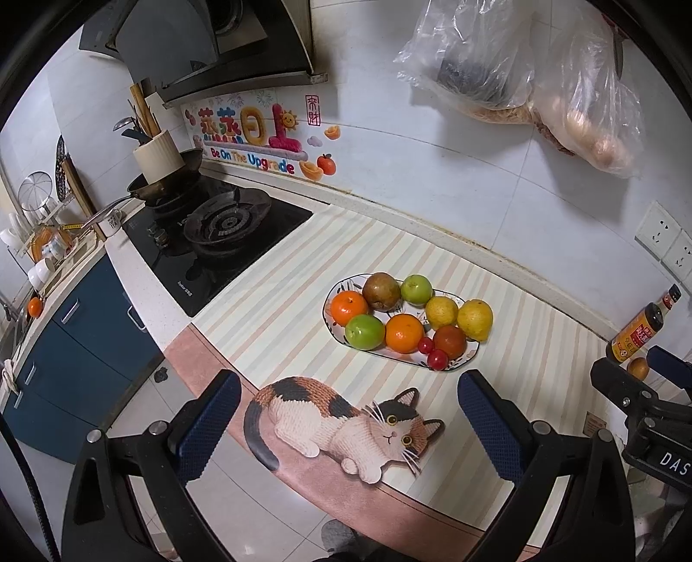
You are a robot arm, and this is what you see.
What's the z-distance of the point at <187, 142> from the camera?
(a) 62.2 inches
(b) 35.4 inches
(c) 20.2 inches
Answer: (b) 35.4 inches
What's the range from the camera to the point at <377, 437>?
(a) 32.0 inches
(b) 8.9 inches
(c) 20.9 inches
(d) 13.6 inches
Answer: (d) 13.6 inches
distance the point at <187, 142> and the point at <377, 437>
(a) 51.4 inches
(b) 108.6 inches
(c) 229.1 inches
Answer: (a) 51.4 inches
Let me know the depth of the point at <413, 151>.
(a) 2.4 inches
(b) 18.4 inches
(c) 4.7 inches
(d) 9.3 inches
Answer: (b) 18.4 inches
